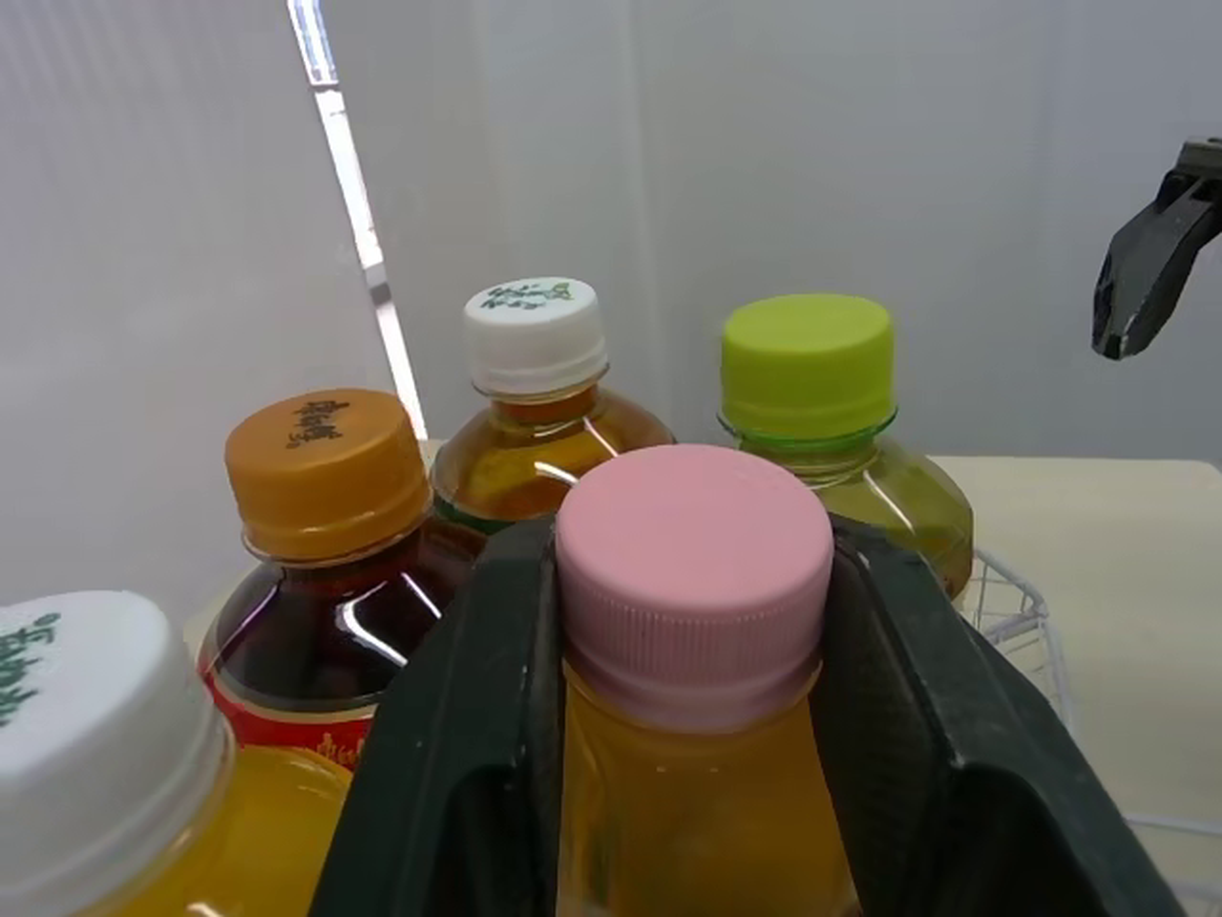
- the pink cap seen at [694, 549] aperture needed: 0.027 meters.
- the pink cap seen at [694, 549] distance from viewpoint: 0.079 meters.
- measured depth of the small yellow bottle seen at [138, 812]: 0.073 meters.
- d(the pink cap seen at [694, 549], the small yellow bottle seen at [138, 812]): 0.061 meters.
